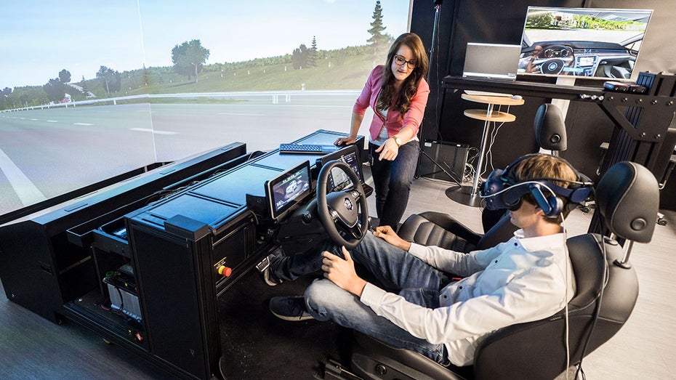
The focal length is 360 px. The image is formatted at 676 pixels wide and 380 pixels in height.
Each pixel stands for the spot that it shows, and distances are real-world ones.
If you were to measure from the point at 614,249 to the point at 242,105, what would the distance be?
22.5 feet

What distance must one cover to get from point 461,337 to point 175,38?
539 cm

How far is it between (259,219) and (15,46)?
3.05m

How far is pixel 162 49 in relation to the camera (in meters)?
4.68

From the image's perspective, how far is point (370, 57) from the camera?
5.36 m

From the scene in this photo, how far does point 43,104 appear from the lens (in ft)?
12.1

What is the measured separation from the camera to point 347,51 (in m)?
5.57

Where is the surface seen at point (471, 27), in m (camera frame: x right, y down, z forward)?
(1.57, -1.90, 4.19)

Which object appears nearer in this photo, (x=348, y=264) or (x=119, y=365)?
(x=348, y=264)

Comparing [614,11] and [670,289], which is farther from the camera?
[614,11]

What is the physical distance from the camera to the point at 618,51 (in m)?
3.80

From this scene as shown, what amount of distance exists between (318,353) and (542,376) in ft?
3.36

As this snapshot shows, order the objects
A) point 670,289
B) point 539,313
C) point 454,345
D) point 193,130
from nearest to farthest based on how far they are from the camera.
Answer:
point 539,313 < point 454,345 < point 670,289 < point 193,130

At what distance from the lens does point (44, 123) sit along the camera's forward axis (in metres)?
3.92

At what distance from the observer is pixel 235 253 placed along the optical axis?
1588 mm

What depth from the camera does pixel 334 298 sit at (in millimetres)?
1416

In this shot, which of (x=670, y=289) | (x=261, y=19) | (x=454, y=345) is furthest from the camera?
(x=261, y=19)

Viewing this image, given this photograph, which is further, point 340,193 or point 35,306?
point 35,306

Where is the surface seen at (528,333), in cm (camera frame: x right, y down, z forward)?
(60, 45, 112)

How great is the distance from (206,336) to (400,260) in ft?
3.04

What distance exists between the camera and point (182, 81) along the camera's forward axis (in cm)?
581

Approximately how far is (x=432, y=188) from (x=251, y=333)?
297 cm

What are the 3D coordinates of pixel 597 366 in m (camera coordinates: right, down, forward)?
(1.39, 0.95, 1.91)
